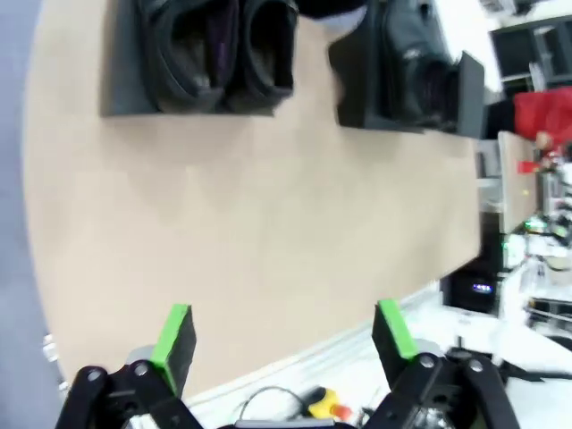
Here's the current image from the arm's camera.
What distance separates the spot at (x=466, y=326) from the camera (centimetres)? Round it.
Maybe 86 cm.
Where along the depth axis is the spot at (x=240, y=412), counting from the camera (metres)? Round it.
It's 0.59 m away.
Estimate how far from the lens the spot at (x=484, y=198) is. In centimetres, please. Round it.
I'd say 316 cm.
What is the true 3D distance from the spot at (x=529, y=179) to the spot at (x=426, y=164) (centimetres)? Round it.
Close to 206 cm.
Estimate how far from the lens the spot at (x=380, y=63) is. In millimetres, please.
Maybe 504 mm.
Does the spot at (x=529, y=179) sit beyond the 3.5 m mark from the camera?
No
